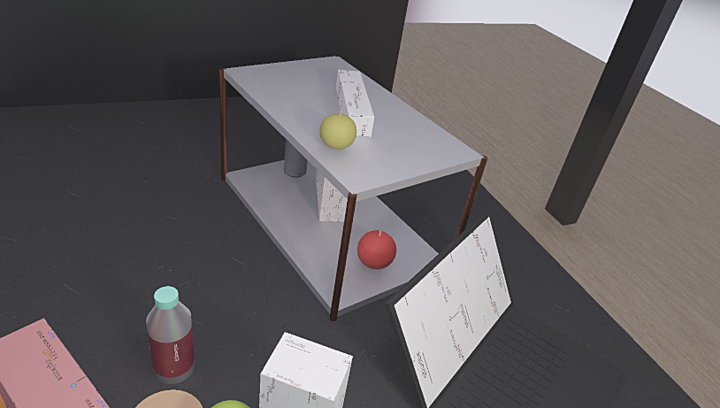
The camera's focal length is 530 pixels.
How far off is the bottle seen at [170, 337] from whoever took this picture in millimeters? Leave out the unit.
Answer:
717
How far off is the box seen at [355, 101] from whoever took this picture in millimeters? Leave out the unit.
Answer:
928
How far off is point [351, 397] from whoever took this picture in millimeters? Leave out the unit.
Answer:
797
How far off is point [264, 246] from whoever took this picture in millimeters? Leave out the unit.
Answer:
1044
